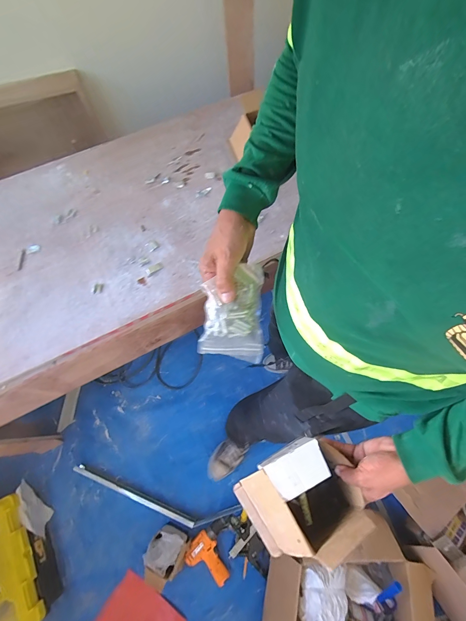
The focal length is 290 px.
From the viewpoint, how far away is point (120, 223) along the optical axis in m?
0.817

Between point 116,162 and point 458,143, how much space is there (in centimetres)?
95.5

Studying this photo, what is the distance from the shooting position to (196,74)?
4.260ft

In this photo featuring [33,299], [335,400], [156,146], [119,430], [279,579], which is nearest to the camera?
[335,400]

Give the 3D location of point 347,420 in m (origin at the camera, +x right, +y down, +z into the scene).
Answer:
(0.211, 0.203, 0.544)

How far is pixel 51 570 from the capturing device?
1.089m

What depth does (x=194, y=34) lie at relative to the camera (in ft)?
3.642

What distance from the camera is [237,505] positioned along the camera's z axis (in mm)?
1160

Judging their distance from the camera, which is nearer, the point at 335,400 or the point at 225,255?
the point at 225,255

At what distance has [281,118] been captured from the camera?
0.402m

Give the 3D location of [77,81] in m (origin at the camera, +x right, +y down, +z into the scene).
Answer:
(-0.580, -0.856, 1.100)

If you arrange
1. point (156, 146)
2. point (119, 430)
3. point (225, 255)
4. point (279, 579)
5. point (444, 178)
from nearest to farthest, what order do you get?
point (444, 178) < point (225, 255) < point (156, 146) < point (279, 579) < point (119, 430)

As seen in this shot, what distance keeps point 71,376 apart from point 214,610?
1.002 m

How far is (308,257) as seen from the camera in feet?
1.090

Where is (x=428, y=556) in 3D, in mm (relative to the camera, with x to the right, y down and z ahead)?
(759, 955, 1143)

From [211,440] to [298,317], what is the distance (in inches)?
41.17

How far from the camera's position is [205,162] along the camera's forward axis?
899mm

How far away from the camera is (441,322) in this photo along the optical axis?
22.5 cm

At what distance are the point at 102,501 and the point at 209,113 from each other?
4.870ft

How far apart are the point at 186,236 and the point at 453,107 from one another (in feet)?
2.290

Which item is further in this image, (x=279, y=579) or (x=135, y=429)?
(x=135, y=429)

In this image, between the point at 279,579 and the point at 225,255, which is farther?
the point at 279,579

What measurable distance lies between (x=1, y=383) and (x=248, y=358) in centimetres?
59.0
